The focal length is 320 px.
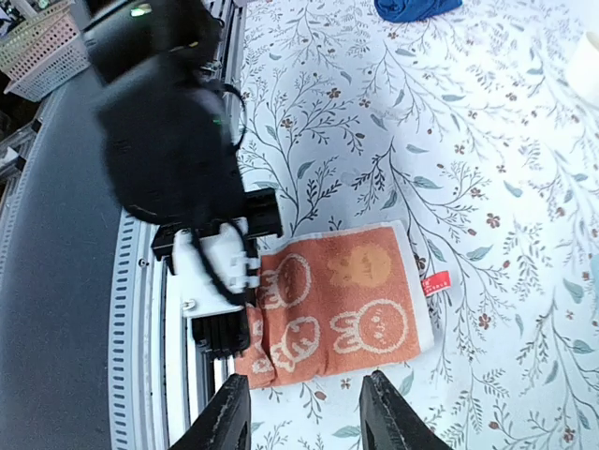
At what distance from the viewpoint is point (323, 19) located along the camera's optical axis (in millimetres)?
483

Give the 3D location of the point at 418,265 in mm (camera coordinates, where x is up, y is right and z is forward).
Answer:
(-41, 113, 292)

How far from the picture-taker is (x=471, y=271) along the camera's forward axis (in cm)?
27.8

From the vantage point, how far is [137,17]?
0.464ft

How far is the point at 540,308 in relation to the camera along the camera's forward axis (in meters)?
0.246

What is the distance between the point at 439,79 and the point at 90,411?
630 mm

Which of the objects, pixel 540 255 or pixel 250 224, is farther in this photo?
pixel 540 255

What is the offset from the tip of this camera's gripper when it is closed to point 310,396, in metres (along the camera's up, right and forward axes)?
(-0.107, 0.007, 0.171)

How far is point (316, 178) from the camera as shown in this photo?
1.157 ft

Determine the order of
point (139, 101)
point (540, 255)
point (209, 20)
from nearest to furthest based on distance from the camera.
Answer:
point (139, 101)
point (209, 20)
point (540, 255)

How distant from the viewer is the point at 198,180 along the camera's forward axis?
0.137 m

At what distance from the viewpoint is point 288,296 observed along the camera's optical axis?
289 millimetres

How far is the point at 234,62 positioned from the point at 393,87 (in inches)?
10.36

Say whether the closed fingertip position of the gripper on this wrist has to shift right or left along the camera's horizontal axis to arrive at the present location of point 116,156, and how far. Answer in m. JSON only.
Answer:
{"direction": "left", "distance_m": 0.082}

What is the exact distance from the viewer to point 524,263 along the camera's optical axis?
26.7cm

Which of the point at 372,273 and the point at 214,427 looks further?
the point at 372,273

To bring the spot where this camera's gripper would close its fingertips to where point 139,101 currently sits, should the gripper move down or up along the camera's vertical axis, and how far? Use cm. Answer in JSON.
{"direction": "up", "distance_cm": 10.2}

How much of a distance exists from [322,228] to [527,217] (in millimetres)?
226

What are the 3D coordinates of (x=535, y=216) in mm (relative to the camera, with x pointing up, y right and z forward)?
(7, 255, 283)

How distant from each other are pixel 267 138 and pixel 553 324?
39.0 centimetres

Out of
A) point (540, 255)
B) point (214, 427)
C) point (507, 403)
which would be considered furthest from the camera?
point (540, 255)

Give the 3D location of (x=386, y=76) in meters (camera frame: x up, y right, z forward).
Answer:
(0.201, 0.117, 0.397)

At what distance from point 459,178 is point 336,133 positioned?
0.502ft

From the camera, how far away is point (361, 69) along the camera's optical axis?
0.411 m

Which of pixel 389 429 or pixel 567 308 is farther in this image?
pixel 567 308

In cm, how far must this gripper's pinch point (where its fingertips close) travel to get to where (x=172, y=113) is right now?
11.5

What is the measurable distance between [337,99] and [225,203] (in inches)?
9.96
